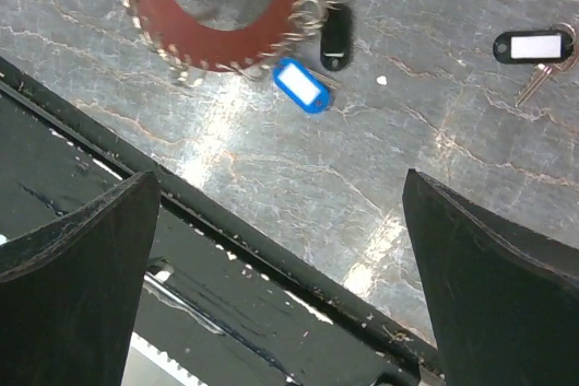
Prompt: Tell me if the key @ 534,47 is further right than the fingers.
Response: Yes.

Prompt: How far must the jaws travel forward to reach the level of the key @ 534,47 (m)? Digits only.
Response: 0.154

